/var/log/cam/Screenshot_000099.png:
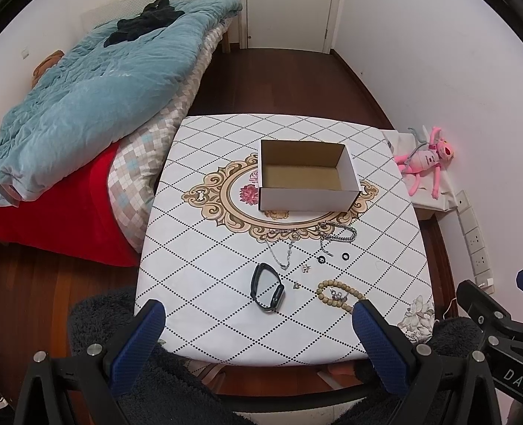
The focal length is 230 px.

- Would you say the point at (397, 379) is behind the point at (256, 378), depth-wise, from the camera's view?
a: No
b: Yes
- a
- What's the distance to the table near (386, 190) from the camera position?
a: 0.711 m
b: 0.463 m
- b
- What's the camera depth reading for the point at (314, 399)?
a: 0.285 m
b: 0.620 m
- a
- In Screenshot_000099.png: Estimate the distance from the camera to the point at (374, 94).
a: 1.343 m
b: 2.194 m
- a
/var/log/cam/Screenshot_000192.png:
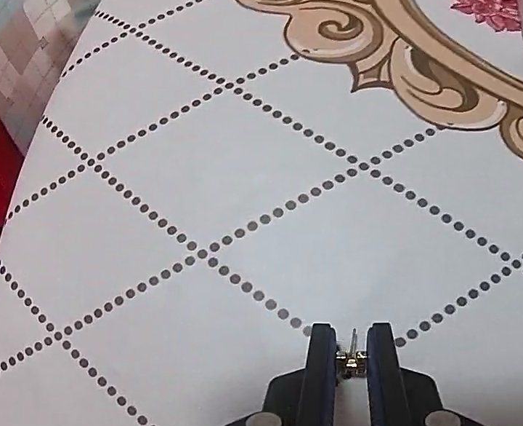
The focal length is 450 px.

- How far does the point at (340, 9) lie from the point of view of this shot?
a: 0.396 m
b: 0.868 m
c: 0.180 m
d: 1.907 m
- c
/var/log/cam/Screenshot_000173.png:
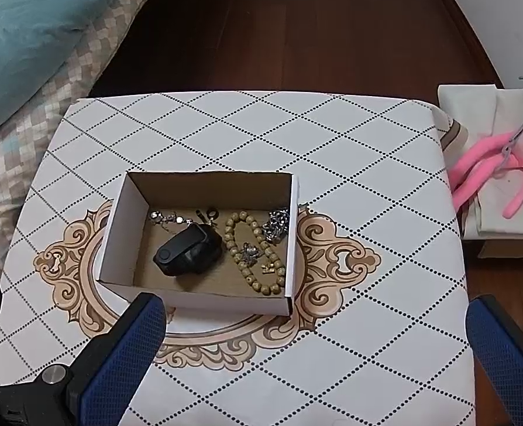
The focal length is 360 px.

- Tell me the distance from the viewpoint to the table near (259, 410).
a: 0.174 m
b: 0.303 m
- b
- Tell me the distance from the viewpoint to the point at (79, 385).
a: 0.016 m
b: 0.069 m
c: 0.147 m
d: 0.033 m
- b
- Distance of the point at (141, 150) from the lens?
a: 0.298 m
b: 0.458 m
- b
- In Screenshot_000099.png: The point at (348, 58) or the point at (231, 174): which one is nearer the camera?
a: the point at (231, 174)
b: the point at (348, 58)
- a
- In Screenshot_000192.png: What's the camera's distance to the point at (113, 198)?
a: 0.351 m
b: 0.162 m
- b
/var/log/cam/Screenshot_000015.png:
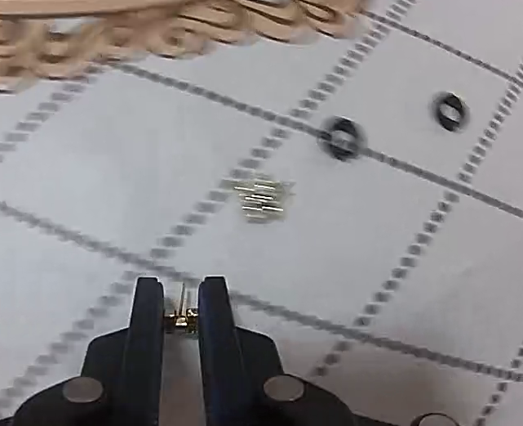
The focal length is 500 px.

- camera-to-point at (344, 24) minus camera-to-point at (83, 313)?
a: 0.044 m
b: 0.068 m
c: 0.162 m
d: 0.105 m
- a
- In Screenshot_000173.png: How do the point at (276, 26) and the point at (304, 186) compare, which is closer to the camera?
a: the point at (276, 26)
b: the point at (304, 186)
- b
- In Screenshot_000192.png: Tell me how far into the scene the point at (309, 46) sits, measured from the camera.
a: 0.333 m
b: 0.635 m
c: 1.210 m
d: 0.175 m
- d
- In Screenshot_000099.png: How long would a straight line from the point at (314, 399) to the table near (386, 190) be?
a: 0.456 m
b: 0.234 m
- a
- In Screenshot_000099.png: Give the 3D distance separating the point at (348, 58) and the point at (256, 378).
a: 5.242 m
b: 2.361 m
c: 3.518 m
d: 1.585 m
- b
